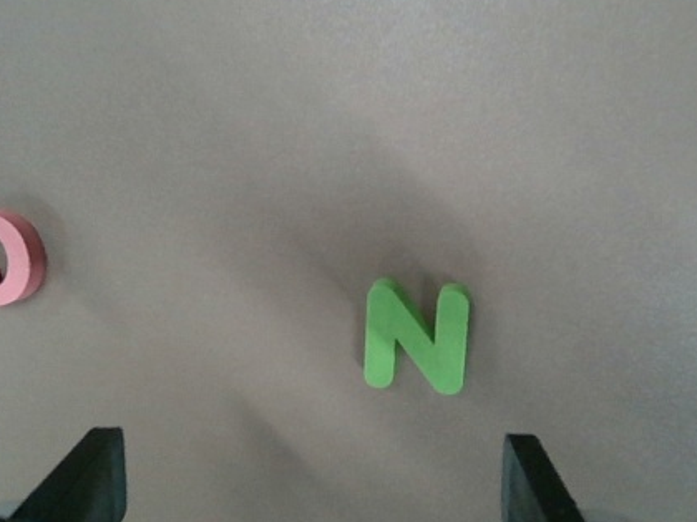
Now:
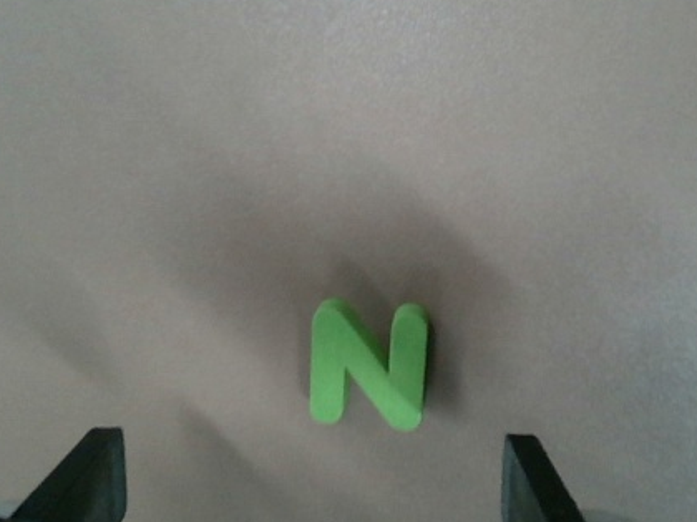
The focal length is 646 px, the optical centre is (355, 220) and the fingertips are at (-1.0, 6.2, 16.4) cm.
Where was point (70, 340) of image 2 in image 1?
[151, 316]
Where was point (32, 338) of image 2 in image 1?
[118, 313]
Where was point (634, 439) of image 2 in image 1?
[655, 406]
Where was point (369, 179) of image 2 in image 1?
[417, 173]
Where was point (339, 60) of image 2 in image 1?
[392, 68]
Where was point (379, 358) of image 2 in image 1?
[426, 330]
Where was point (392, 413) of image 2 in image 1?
[437, 379]
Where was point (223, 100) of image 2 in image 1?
[289, 103]
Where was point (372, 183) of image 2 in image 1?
[420, 176]
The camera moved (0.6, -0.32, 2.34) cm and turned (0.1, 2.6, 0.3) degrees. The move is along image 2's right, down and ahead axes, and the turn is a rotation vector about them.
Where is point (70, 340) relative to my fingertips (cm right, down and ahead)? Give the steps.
Same point in image 1: (151, 316)
Lens distortion: small
Corrected for the turn = (151, 316) rotated by (-0.1, -2.6, -0.3) degrees = (119, 320)
Disparity in x = 119 - 70 = 49 px
Pixels from centre = 119 - 355 = -236 px
Depth = (focal length · move right - pixels from centre · move ahead) / disparity = (646 · 0.6 - (-236) · 2.34) / 49 = (387.6 - (-552.24)) / 49 = 939.84 / 49 = 19.2 cm
Right of the camera = (x - centre x) · depth / focal length = (70 - 355) · 19.2 / 646 = -8.5 cm
Down from the camera = (y - centre y) · depth / focal length = (340 - 220) · 19.2 / 646 = 3.6 cm
Offset = (right, down, depth) - fingertips = (-8.5, 3.6, 19.2) - (-1.0, 6.2, 16.4) = (-7.5, -2.6, 2.8) cm
Would closing now pinch that exact spot? no
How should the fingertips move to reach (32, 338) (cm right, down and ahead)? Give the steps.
Same point in image 1: (118, 313)
Lens distortion: small
Corrected for the turn = (118, 313) rotated by (-0.1, -2.6, -0.3) degrees = (85, 317)
Disparity in x = 85 - 32 = 53 px
Pixels from centre = 85 - 355 = -270 px
Depth = (focal length · move right - pixels from centre · move ahead) / disparity = (646 · 0.6 - (-270) · 2.34) / 53 = (387.6 - (-631.8)) / 53 = 1019.4 / 53 = 19.2 cm
Right of the camera = (x - centre x) · depth / focal length = (32 - 355) · 19.2 / 646 = -9.6 cm
Down from the camera = (y - centre y) · depth / focal length = (338 - 220) · 19.2 / 646 = 3.5 cm
Offset = (right, down, depth) - fingertips = (-9.6, 3.5, 19.2) - (-1.0, 6.2, 16.4) = (-8.6, -2.7, 2.8) cm
Would closing now pinch that exact spot? no
